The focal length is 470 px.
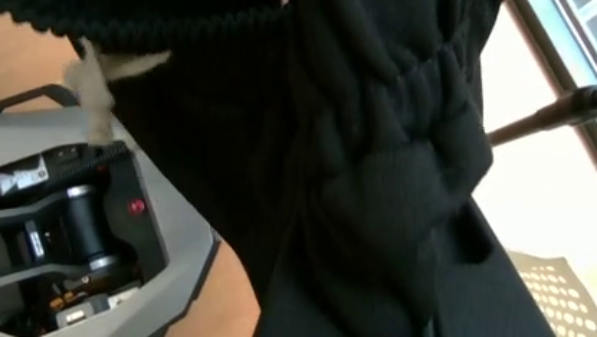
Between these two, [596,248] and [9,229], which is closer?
[9,229]

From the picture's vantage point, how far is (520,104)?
4.111 feet

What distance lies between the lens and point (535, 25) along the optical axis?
123.3 centimetres

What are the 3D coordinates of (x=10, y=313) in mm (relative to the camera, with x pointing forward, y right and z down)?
(959, -548, 275)

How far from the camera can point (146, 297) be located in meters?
0.852

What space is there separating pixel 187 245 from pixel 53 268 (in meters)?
0.224

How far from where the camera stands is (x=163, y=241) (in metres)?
0.891

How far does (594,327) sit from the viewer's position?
2.846 ft

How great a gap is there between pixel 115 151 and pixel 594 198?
47.79 inches

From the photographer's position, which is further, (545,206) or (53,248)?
(545,206)

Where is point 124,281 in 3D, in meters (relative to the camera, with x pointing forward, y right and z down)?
(0.942, -0.330, 0.216)

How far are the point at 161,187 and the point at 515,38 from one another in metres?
1.029

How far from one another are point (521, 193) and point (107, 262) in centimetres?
102.4

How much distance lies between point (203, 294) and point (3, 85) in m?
0.687

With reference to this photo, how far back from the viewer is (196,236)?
0.889 meters

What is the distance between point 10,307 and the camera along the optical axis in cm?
96.5

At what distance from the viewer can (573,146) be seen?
1.247 meters

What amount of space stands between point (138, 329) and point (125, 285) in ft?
0.437

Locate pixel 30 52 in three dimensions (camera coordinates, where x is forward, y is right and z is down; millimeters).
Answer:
(1161, -639, -280)

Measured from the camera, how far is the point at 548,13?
3.978ft

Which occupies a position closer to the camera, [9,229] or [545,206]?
[9,229]
